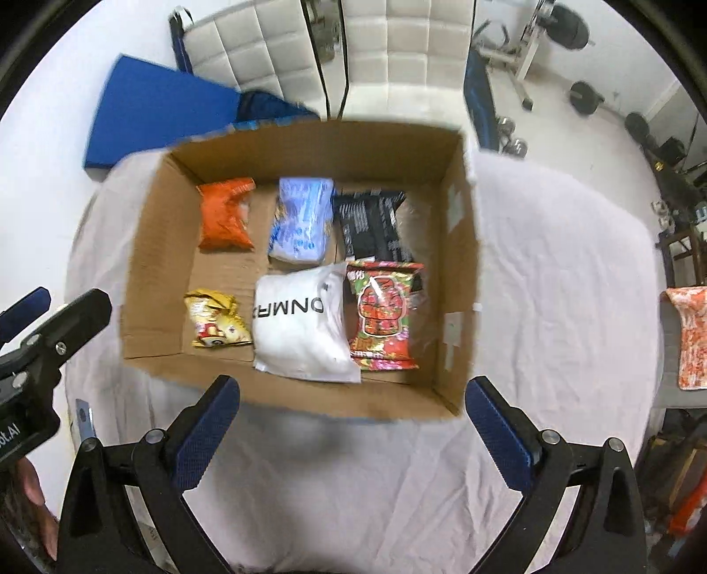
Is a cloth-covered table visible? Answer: yes
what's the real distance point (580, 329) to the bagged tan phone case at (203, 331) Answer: I can't tell, because I don't see any bagged tan phone case.
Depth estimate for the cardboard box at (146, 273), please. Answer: 24.3 centimetres
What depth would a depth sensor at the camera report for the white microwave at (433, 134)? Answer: I don't see a white microwave.
